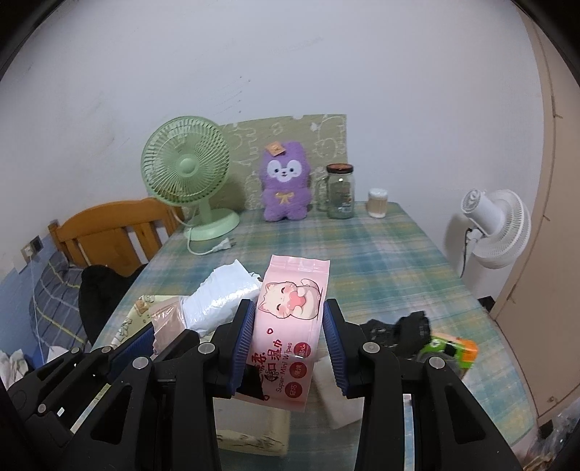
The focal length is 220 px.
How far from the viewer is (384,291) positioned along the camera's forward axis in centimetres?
35.0

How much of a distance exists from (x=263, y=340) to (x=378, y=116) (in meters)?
0.672

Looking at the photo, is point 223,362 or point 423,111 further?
point 423,111

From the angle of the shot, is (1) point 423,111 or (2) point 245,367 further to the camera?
(1) point 423,111

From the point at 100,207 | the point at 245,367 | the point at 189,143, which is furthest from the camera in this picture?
the point at 100,207

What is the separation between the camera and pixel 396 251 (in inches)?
17.41

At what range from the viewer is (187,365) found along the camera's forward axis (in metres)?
0.067

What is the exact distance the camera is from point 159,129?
1.207 feet

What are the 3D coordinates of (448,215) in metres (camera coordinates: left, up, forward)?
(-0.617, 0.134, 0.690)

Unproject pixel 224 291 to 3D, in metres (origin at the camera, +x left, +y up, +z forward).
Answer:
(0.041, -0.027, 0.139)

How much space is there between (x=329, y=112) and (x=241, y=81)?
26.7 cm

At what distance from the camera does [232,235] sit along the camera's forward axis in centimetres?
57.4

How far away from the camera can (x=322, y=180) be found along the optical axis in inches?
25.73

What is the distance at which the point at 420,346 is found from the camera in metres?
0.195

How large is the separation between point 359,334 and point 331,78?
2.152 ft

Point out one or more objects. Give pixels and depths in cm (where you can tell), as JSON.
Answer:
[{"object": "glass jar", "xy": [340, 190]}, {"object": "small white tub", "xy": [378, 203], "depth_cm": 55.9}, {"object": "wooden chair", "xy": [109, 232], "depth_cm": 71.7}, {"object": "table", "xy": [381, 261], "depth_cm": 42.0}, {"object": "white fan", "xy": [497, 225]}, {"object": "pink wipes pack", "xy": [290, 315], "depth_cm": 11.8}]

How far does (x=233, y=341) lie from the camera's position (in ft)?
0.273

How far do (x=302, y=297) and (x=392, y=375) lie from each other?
0.233 feet
